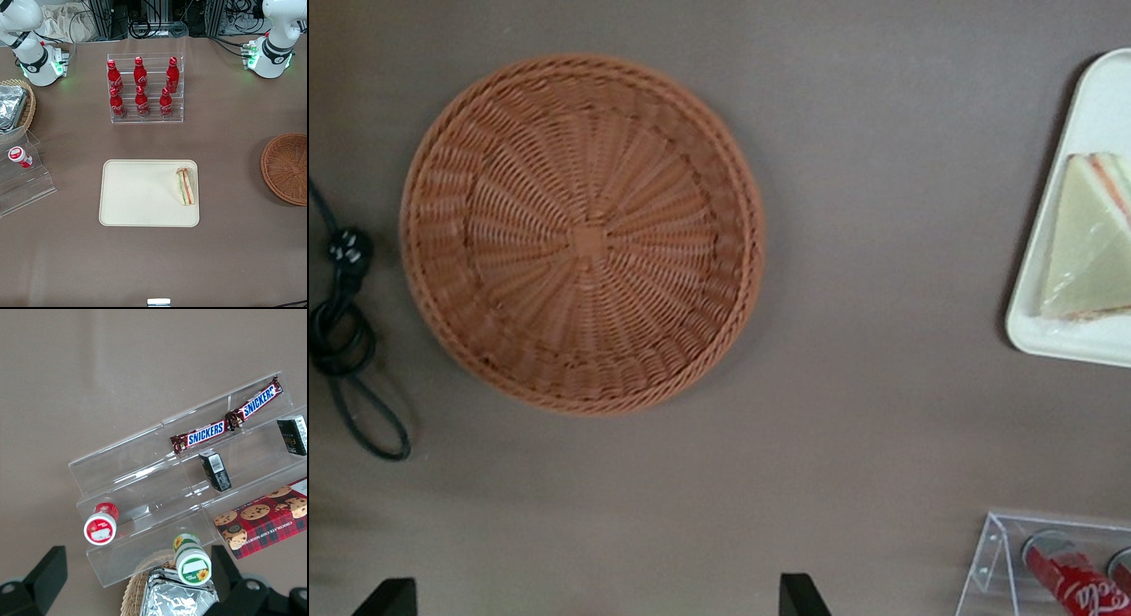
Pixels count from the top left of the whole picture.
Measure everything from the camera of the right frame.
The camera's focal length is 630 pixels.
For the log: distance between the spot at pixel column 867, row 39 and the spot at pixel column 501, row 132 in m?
0.308
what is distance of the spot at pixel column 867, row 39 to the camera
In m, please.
0.528
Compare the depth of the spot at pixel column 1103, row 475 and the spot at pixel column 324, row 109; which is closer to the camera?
spot at pixel column 324, row 109
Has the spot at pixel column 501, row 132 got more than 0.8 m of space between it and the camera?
Nope.
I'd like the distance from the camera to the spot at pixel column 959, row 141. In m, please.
0.551
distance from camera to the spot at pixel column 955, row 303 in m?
0.583
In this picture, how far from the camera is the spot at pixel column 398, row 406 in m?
0.578
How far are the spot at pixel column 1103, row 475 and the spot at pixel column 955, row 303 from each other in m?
0.244
